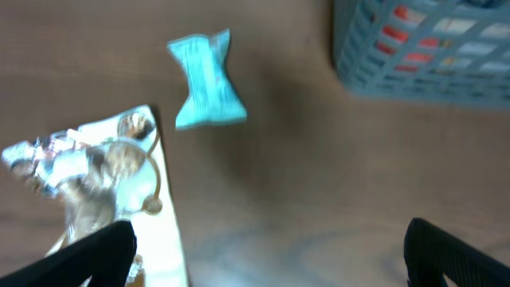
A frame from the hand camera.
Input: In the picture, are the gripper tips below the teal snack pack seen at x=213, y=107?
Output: Yes.
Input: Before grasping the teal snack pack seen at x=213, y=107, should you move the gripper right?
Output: No.
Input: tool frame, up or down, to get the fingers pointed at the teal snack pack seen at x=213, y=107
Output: Down.
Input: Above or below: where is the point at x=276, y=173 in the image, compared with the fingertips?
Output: Above.
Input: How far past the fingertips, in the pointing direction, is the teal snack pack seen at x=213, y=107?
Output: Roughly 9.1 in.
